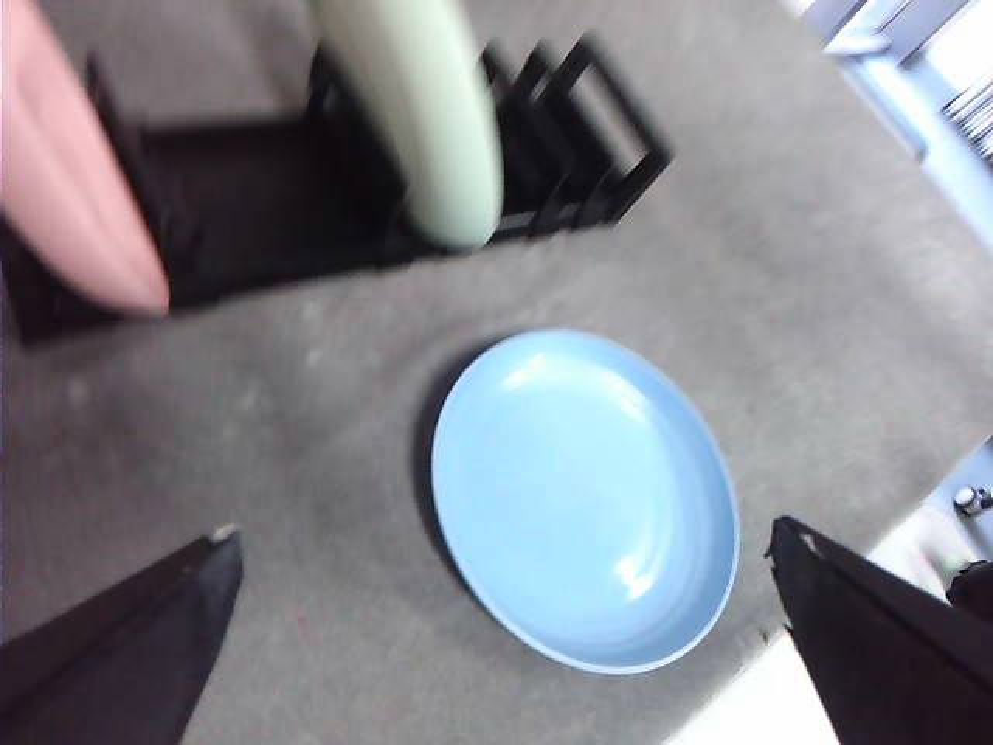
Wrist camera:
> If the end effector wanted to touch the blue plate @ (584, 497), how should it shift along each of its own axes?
Right: 4.4 cm / down: 14.7 cm / forward: 26.4 cm
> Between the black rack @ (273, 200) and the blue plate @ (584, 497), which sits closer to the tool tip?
The blue plate
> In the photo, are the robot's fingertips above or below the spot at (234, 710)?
Above
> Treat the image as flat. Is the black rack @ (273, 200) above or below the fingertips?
Above
